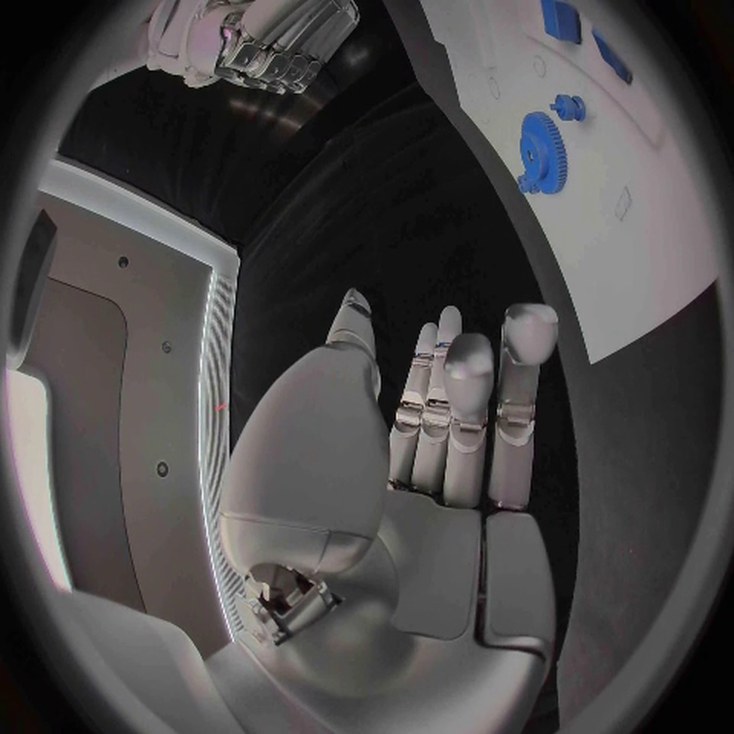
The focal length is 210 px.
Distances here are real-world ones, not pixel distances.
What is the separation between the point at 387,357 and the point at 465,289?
0.234m

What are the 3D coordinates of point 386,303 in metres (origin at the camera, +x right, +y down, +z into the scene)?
(0.046, -0.139, 0.546)

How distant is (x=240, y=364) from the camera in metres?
1.089

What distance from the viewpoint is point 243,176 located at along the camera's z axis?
95.5 cm

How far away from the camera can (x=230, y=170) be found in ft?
2.880

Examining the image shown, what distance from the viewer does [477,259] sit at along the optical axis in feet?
1.328

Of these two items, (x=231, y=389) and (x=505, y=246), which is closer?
(x=505, y=246)

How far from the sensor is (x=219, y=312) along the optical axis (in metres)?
1.204

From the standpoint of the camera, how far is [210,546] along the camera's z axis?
32.81 inches

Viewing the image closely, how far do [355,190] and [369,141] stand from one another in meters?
0.254

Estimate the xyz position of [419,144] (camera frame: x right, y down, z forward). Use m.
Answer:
(0.179, -0.630, 0.549)

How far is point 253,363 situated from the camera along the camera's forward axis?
984 mm

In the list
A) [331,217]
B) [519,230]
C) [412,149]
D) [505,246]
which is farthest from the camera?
[331,217]

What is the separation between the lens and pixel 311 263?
78.1 centimetres

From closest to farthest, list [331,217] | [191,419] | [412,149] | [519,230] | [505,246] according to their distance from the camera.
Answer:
[519,230]
[505,246]
[412,149]
[331,217]
[191,419]

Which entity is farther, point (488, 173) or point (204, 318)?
point (204, 318)

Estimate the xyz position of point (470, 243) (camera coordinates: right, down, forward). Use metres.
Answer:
(0.237, -0.232, 0.414)

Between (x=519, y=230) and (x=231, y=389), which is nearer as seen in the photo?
(x=519, y=230)

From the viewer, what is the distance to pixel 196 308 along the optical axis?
1.073m

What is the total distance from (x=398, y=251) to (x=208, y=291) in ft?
4.532

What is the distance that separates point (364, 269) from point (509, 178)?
17.95 inches

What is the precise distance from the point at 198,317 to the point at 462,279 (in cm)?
152.0

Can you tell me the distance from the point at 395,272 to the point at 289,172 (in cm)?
113.0
